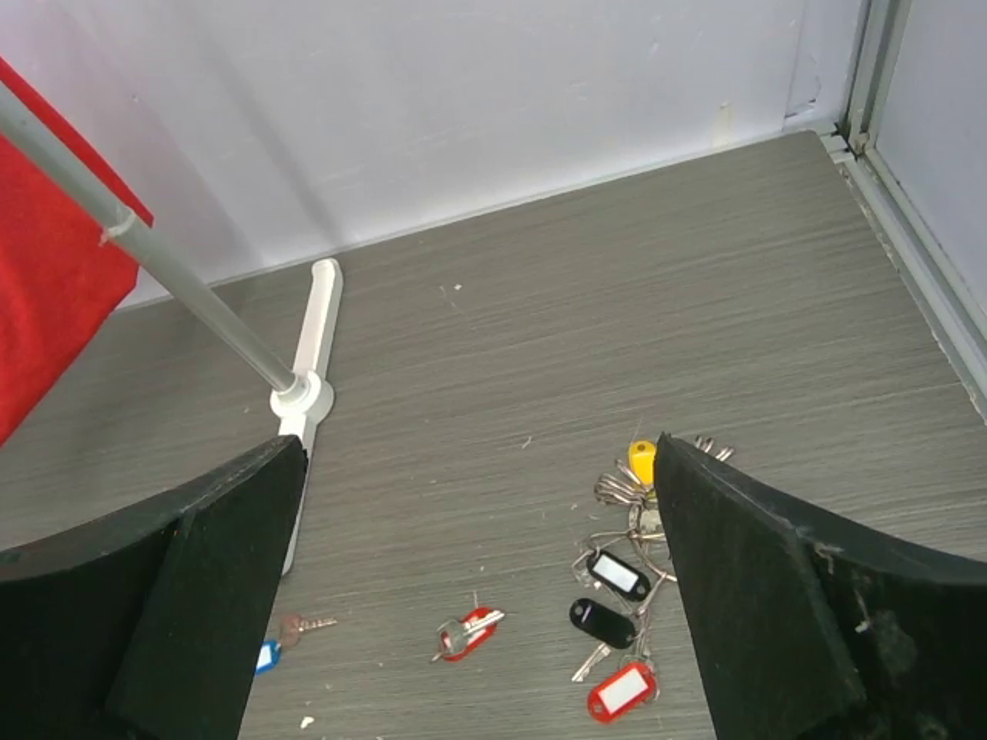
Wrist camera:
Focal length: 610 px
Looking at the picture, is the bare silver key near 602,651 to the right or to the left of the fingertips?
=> Right
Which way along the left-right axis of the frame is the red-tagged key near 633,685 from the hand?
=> Right
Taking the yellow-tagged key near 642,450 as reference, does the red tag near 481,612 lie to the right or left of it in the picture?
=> Left
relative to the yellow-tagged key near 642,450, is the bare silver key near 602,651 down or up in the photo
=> Down
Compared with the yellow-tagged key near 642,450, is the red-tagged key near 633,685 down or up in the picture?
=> Down
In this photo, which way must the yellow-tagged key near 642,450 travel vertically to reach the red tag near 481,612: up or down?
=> Down
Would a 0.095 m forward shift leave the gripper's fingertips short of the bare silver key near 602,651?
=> No
